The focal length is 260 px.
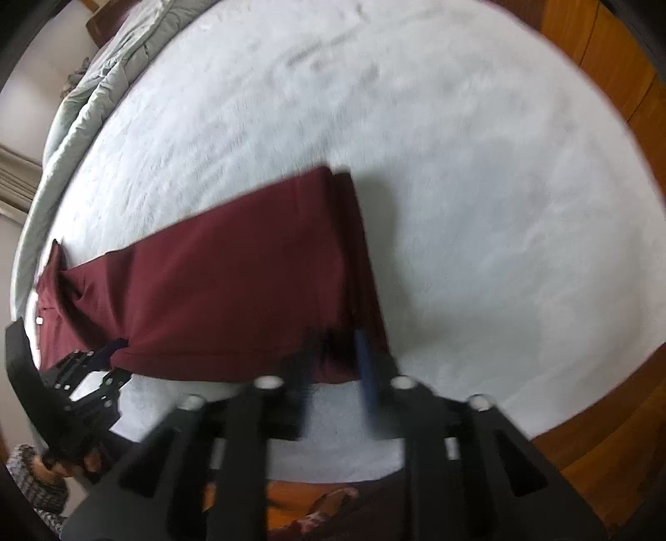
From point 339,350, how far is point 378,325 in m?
0.03

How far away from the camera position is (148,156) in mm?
297

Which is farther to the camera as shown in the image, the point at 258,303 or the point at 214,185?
the point at 214,185

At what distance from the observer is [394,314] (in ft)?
0.54

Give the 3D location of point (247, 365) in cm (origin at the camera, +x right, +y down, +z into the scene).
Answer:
(-6.4, 6.3, 16.6)

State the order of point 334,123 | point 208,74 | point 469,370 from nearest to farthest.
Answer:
point 469,370
point 334,123
point 208,74

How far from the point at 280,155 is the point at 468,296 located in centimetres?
19.4

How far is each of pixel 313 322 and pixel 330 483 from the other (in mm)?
132

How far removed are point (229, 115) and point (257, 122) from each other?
0.06 metres

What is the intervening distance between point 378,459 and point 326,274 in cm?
13.9

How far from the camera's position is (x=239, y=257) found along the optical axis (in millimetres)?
170

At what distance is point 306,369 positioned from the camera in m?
0.09

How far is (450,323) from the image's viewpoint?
0.15 metres

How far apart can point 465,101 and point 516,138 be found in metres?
0.06

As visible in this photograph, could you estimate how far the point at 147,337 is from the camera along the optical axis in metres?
0.18

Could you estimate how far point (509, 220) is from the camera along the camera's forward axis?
154 millimetres

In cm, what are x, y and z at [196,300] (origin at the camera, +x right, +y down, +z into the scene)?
(-10.7, 1.9, 17.4)

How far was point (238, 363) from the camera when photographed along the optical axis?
0.546 feet

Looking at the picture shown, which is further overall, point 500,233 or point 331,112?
point 331,112

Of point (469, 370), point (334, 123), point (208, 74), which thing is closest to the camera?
point (469, 370)

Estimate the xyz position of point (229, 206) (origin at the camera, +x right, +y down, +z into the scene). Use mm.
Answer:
(-85, -55, 185)

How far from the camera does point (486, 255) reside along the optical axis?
0.511 feet
